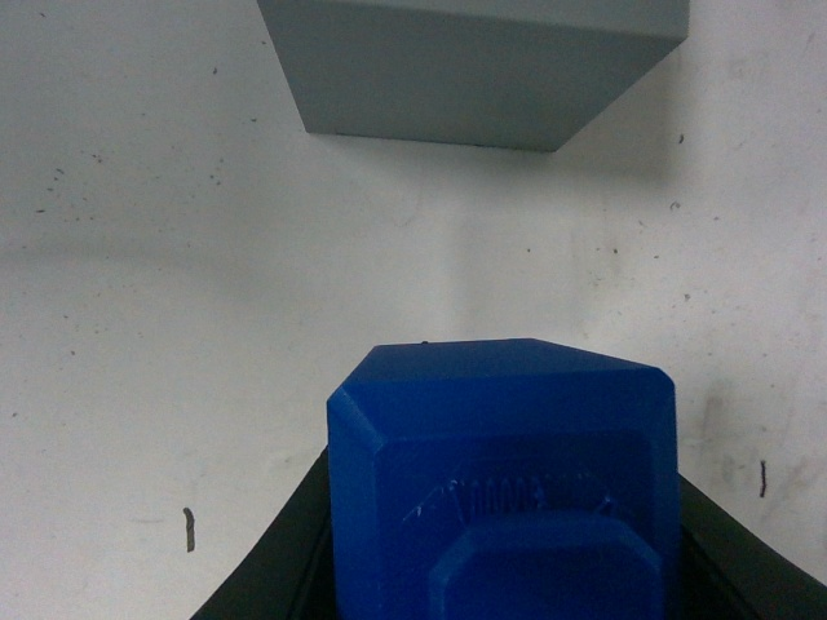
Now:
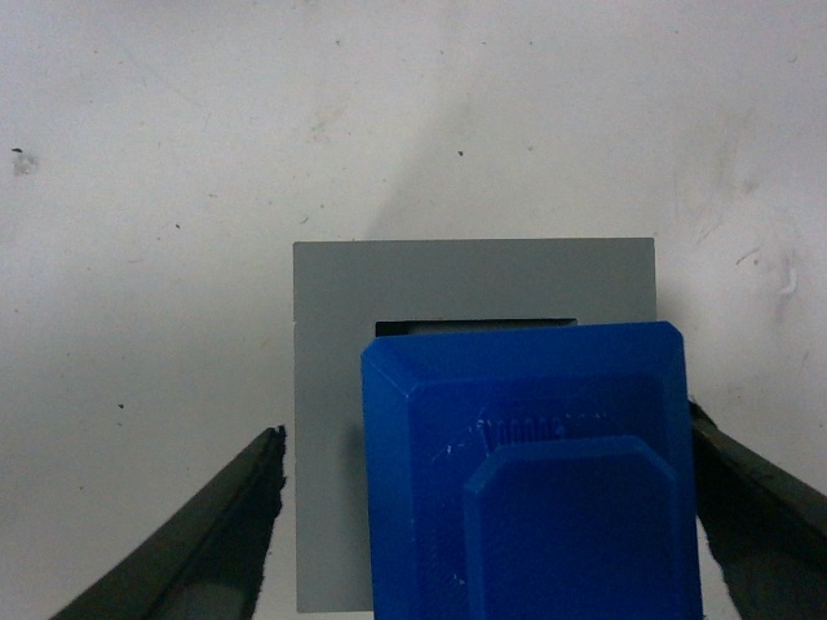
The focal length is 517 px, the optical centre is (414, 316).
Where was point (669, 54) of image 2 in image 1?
out of view
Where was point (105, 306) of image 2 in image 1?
out of view
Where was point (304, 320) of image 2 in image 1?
out of view
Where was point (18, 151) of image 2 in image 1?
out of view
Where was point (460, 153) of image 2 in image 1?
out of view
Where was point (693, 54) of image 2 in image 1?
out of view
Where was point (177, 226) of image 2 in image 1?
out of view
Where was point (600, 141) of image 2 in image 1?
out of view
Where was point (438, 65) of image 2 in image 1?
out of view
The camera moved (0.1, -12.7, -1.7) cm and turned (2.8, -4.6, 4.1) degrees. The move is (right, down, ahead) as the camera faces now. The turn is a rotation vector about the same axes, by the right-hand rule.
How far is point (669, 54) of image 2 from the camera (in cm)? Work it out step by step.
In image 1: out of view, so can't triangulate
Depth ≈ 21.4 cm
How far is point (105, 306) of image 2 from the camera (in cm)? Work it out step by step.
In image 1: out of view, so can't triangulate
Depth ≈ 20.4 cm
